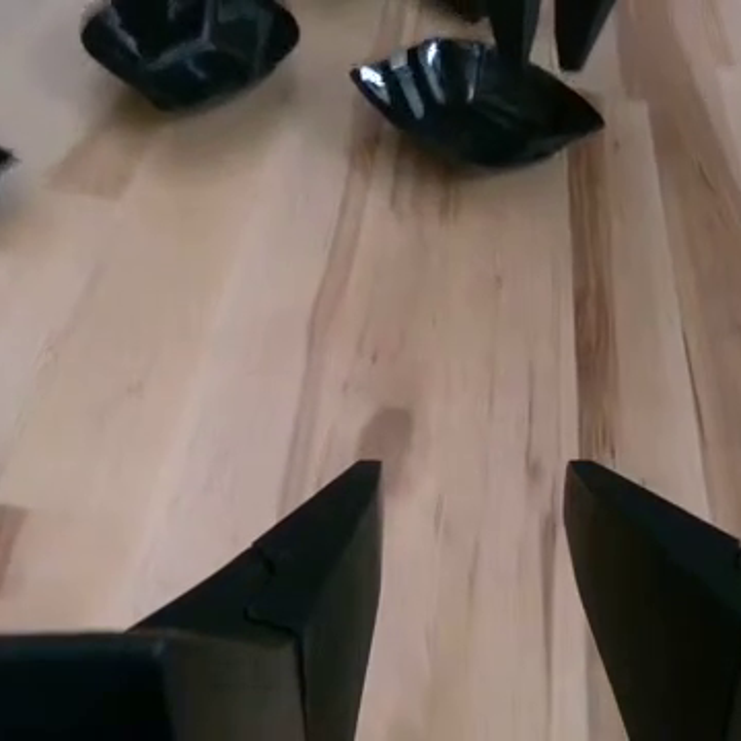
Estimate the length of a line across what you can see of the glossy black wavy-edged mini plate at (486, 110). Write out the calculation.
True span ≈ 8.9 cm
Opposite edges: (380, 61), (564, 145)
Span in the image = √((564 − 380)² + (145 − 61)²) = 202 px
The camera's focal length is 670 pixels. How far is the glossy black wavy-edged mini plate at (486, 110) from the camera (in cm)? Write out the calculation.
Depth = focal length × true span / span in the image = 670 × 8.9 / 202 = 29.5 cm
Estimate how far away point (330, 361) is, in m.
0.23
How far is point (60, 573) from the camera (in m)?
0.18
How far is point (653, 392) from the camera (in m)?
0.24
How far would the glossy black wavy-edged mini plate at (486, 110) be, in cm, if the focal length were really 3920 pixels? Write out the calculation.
Depth = focal length × true span / span in the image = 3920 × 8.9 / 202 = 172.7 cm
